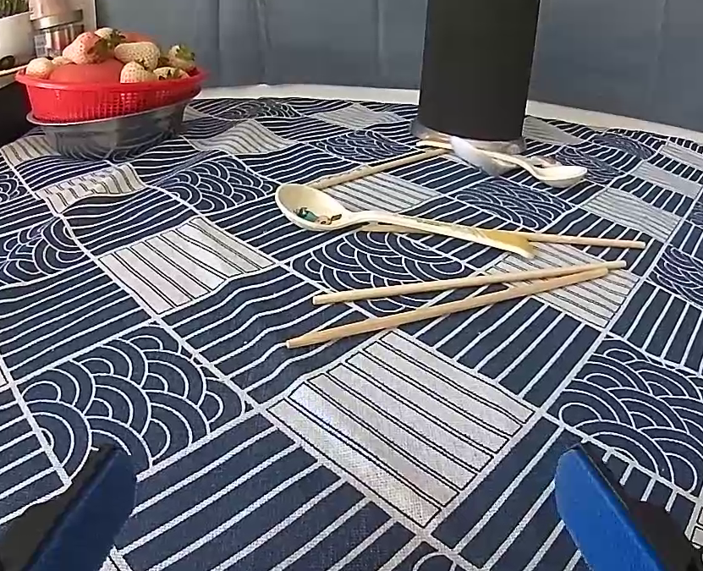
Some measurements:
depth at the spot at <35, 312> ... 8.7 in
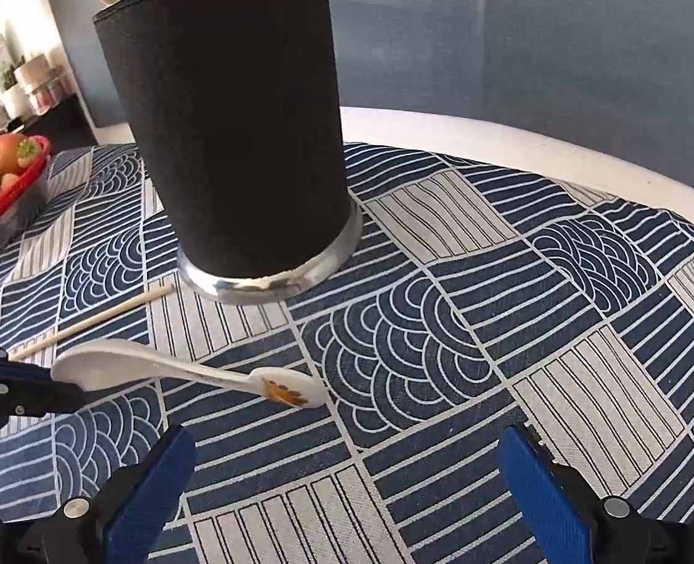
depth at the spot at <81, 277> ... 9.1 in
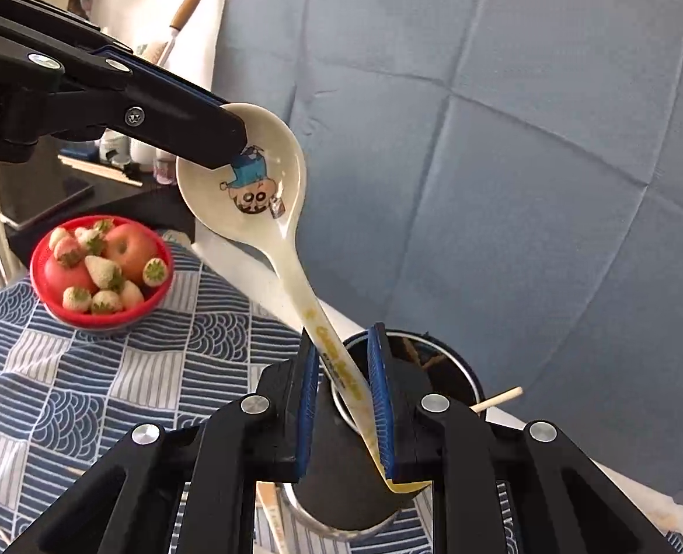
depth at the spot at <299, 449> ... 2.9 in
